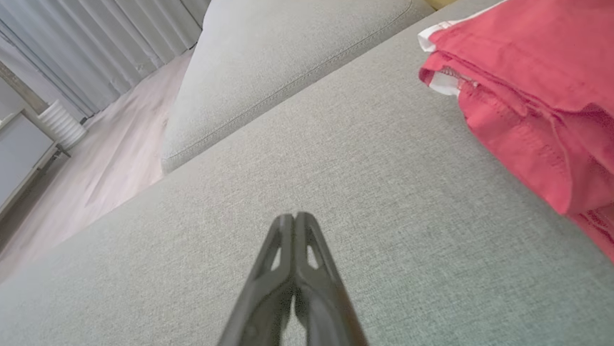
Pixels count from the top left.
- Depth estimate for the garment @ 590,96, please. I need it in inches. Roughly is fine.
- Approximately 5 inches.
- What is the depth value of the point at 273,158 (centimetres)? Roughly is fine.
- 32 centimetres from the camera.
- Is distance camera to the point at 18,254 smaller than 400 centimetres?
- Yes.
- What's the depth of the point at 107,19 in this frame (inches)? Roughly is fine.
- Roughly 129 inches from the viewpoint.
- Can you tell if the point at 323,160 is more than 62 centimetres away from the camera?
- No.
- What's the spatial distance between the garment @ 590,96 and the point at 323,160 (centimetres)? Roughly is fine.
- That's roughly 18 centimetres.
